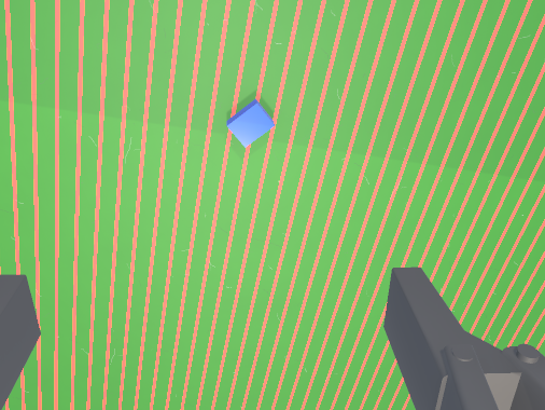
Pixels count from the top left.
Of the point at (87, 400) and the point at (290, 152), the camera is closer to the point at (290, 152).
Of the point at (477, 246) and the block at (250, 123), the camera is closer to the block at (250, 123).
Of the point at (514, 267) and the point at (290, 26), the camera is closer to the point at (290, 26).
Of the point at (58, 406) and the point at (352, 141), the camera is closer to the point at (352, 141).
Straight-line distance, the point at (58, 406) to the block at (250, 123): 17 inches.
The distance separating the point at (352, 141) and the point at (290, 152) is roughly 2 inches.
The estimated distance from the point at (477, 246) to the point at (514, 267) is 2 inches.
The distance of the point at (290, 26) from the point at (87, 400) is about 19 inches.
